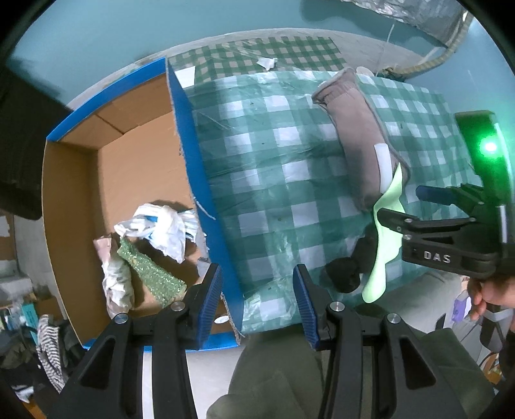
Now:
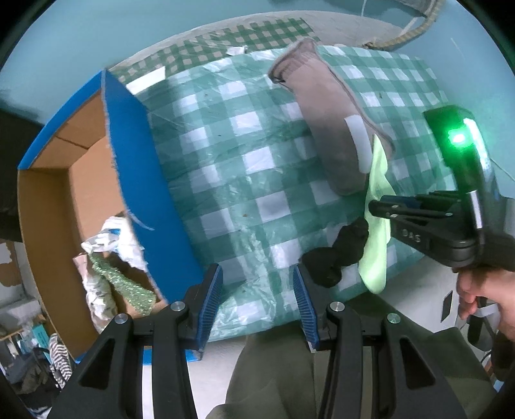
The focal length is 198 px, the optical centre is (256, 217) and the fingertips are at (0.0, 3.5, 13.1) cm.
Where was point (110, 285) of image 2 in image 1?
[132, 272]
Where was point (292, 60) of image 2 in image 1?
[336, 87]
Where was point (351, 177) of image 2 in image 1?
[372, 196]
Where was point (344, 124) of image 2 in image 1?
[373, 150]
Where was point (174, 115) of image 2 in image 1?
[220, 117]
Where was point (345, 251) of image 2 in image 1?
[361, 261]
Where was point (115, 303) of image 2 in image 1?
[133, 291]
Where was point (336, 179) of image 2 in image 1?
[360, 196]
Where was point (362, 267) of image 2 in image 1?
[371, 276]
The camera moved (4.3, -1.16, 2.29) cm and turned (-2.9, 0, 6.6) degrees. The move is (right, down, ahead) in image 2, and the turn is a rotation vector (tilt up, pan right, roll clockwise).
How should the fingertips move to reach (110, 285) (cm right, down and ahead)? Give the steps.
In image 1: (132, 272)
Lens distortion: too large to triangulate
Estimated depth ≈ 22.9 cm
Right of the camera ≈ -22.5 cm
Down from the camera ≈ 10.4 cm
Offset = (right, down, depth) - fingertips = (-22.5, 10.4, 22.9) - (0.0, 3.5, 13.1) = (-22.5, 6.9, 9.8) cm
Between the fingers? no
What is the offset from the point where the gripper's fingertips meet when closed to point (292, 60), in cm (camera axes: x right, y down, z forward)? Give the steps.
In image 1: (336, 87)
Lens distortion: too large to triangulate
Estimated depth ≈ 17.0 cm
Right of the camera ≈ 4.1 cm
Down from the camera ≈ -17.9 cm
Offset = (right, down, depth) - fingertips = (4.1, -17.9, 17.0) - (0.0, 3.5, 13.1) = (4.1, -21.4, 3.9) cm
Between the fingers? no
